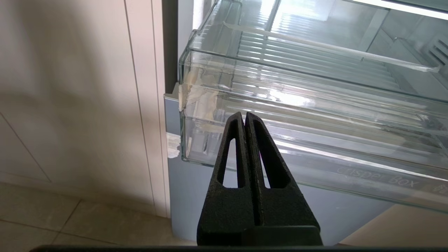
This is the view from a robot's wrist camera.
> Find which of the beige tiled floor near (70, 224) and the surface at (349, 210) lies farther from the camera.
The beige tiled floor near (70, 224)
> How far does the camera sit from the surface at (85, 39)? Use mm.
493 mm
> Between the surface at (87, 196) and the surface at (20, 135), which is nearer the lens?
The surface at (20, 135)
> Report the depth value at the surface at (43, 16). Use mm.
466 mm
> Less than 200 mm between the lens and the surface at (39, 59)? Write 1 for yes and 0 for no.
0
